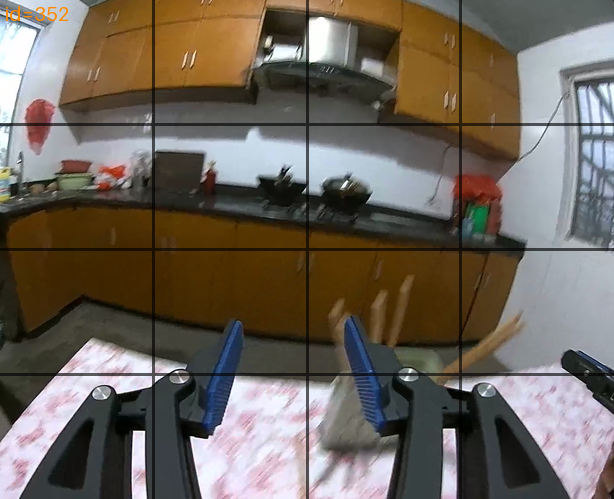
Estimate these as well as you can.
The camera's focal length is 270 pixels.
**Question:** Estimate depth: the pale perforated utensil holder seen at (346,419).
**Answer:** approx. 0.9 feet

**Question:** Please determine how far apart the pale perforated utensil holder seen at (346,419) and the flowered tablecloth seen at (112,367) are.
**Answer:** approx. 1.3 feet

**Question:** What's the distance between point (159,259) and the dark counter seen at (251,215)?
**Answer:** approx. 2.0 feet

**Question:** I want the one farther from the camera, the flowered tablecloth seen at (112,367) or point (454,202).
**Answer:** point (454,202)

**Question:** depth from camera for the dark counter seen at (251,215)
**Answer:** approx. 4.5 feet

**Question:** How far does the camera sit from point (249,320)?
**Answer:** approx. 5.0 feet

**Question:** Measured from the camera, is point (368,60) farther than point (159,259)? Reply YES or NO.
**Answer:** YES

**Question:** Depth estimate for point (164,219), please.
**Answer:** approx. 4.4 feet

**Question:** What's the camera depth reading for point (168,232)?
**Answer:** approx. 4.5 feet

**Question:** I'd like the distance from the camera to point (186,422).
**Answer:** approx. 0.2 feet

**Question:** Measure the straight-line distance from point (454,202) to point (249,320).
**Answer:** approx. 5.7 feet

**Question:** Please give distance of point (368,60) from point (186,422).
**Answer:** approx. 7.5 feet

